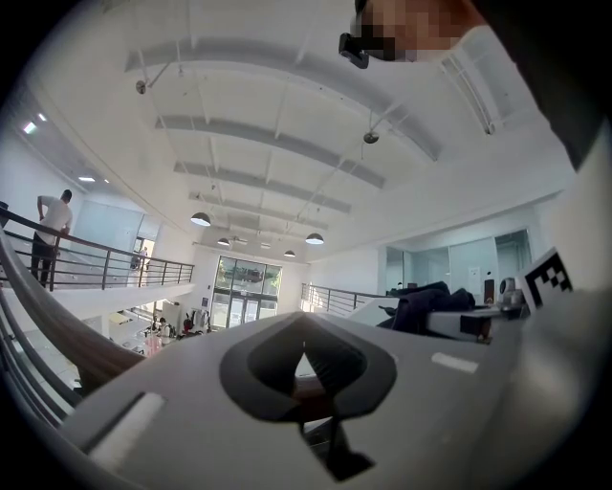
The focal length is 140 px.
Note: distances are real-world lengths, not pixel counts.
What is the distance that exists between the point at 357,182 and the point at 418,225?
172.0cm

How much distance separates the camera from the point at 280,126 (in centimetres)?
209.6

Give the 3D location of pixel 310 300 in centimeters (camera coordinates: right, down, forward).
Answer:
(23.4, 237.1, 592.4)

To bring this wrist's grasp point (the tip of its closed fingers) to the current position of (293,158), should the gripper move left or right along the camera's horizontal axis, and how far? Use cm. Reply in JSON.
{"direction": "left", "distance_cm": 25.3}

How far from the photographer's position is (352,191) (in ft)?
11.652

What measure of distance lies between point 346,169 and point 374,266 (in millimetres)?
2257

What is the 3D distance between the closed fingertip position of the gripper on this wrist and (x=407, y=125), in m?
2.779

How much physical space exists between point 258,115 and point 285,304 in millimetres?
6906

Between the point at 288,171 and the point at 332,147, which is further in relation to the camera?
the point at 288,171

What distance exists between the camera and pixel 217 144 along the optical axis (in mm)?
2405

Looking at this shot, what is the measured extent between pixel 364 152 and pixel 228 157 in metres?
2.925

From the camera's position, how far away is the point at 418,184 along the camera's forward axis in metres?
2.163

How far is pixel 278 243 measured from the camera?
6.751 metres

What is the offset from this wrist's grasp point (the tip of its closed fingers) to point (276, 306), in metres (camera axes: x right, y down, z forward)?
(-1.331, 2.909, 6.382)

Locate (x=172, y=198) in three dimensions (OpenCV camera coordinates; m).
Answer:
(-3.848, -1.335, 3.256)

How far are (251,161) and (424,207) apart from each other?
358.0cm

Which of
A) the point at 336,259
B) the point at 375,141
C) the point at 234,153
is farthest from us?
the point at 336,259

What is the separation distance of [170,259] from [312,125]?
5.699 m

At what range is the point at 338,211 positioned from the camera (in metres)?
4.129

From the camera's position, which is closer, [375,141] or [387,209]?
[375,141]

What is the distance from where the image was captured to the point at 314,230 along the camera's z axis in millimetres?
5640

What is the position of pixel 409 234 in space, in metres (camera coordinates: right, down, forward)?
(1.892, -0.169, 2.283)

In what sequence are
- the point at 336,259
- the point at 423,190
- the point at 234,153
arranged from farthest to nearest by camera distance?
the point at 336,259 → the point at 234,153 → the point at 423,190

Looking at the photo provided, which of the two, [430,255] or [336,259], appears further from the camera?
[336,259]

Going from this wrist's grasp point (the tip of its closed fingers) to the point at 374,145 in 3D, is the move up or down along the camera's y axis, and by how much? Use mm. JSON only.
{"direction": "up", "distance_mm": 1846}

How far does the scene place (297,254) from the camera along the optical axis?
699.1 centimetres

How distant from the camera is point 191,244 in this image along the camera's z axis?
5.298 meters
